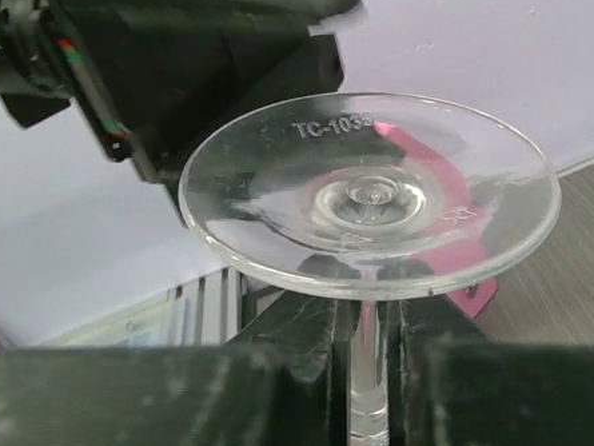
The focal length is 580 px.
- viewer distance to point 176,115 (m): 0.185
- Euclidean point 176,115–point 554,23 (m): 0.549
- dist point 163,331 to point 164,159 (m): 0.513
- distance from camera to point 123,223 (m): 0.679
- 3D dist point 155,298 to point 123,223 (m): 0.105
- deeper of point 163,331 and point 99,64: point 163,331
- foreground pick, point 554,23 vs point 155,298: point 554,23
